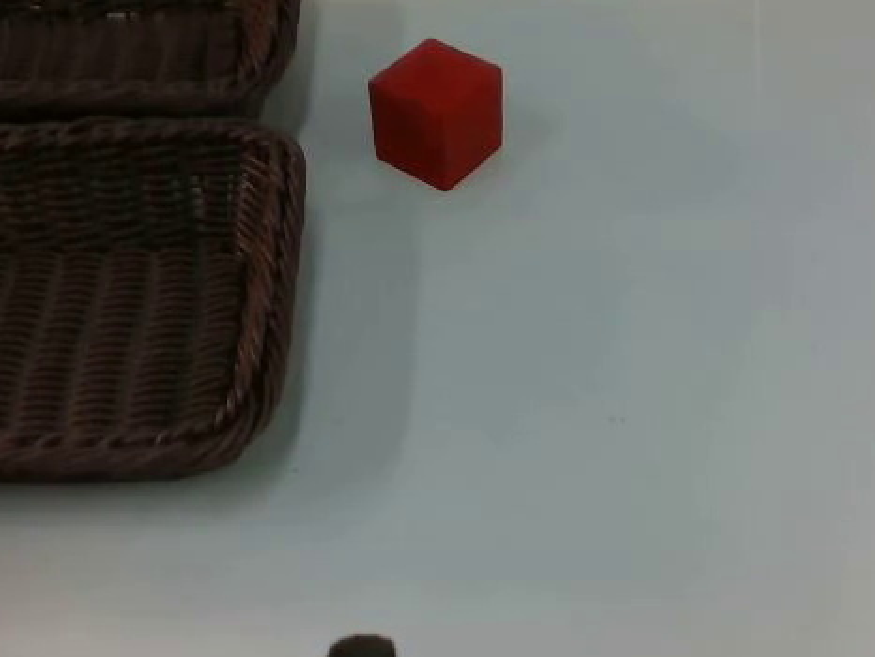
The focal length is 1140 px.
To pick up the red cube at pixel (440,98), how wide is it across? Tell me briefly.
0.077 m wide.

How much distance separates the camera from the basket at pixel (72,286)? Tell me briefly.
I'd say 0.537 m.

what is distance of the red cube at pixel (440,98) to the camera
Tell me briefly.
That's 0.563 m.

